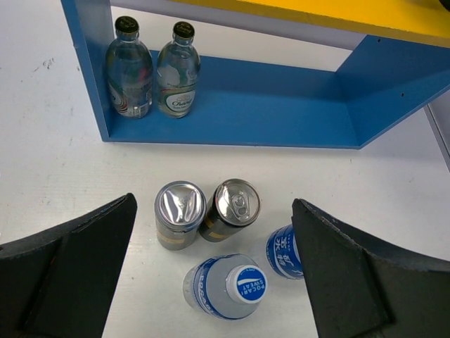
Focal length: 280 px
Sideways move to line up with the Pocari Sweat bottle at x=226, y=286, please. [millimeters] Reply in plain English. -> Probably 8 mm to the right.
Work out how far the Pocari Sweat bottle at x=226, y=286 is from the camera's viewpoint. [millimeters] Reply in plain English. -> About 237 mm.
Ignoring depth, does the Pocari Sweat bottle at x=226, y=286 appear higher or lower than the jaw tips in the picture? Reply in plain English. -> The Pocari Sweat bottle at x=226, y=286 is lower in the picture.
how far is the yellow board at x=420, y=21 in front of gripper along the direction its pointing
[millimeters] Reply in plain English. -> About 258 mm, forward only.
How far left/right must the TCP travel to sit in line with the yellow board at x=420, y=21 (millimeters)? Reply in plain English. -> For the yellow board at x=420, y=21: 232 mm to the right.
